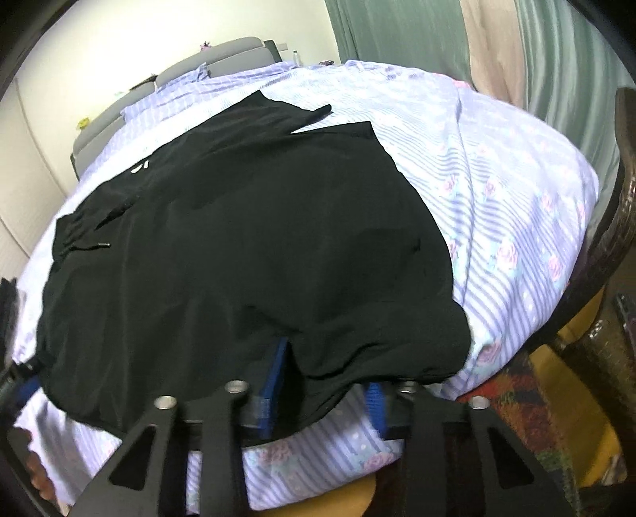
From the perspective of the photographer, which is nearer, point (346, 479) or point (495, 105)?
point (346, 479)

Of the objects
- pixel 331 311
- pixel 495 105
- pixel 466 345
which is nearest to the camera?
pixel 466 345

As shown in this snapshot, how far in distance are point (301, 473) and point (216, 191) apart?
0.228 m

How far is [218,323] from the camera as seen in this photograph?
0.139m

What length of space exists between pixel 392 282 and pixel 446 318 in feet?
0.123

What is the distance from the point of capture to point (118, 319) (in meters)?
0.150

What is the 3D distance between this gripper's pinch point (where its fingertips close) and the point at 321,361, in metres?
0.018

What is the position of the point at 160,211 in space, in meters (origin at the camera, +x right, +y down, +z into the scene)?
(-0.159, -0.062, 0.203)

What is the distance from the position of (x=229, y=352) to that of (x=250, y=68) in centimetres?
191.6

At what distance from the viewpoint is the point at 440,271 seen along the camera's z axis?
0.130 meters

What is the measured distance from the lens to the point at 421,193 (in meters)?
0.170

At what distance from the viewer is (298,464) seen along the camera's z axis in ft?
0.377

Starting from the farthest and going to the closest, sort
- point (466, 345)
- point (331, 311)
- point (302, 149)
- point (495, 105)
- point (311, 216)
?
point (495, 105)
point (302, 149)
point (311, 216)
point (331, 311)
point (466, 345)

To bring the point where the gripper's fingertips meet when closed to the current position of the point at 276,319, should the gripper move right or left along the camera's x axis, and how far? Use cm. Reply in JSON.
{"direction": "left", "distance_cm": 2.5}

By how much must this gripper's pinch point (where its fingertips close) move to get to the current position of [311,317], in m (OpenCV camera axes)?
(-0.006, -0.014, 0.001)

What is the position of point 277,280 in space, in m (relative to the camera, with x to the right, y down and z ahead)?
(-0.025, 0.004, 0.145)

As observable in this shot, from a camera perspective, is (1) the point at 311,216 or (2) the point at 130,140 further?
(2) the point at 130,140

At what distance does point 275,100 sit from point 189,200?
326 mm

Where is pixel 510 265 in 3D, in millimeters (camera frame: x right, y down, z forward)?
(122, -6, 123)

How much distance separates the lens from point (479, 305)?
118mm

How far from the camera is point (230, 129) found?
11.97 inches

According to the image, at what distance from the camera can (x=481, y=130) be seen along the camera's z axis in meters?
0.221

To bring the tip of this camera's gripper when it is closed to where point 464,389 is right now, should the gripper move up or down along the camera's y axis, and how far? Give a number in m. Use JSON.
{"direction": "down", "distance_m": 0.033}

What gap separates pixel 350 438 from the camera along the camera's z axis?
0.116m

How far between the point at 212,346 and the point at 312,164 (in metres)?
0.162

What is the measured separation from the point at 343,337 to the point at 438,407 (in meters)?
0.060
